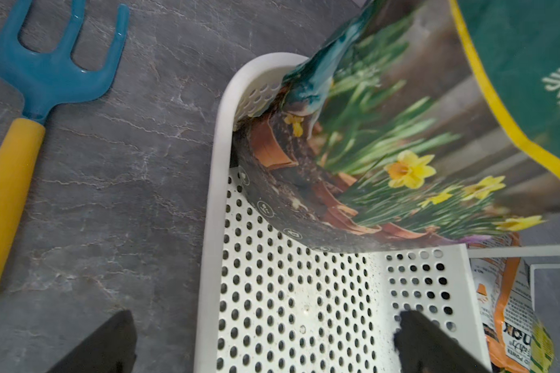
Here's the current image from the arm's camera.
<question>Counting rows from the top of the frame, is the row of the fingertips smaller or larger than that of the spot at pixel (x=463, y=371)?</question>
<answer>Smaller</answer>
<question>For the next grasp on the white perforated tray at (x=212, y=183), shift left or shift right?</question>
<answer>Left</answer>
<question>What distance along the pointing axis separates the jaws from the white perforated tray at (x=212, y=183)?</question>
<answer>About 0.067 m</answer>
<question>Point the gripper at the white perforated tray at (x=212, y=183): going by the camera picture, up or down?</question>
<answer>Up</answer>
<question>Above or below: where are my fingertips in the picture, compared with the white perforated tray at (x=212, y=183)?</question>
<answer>Below</answer>
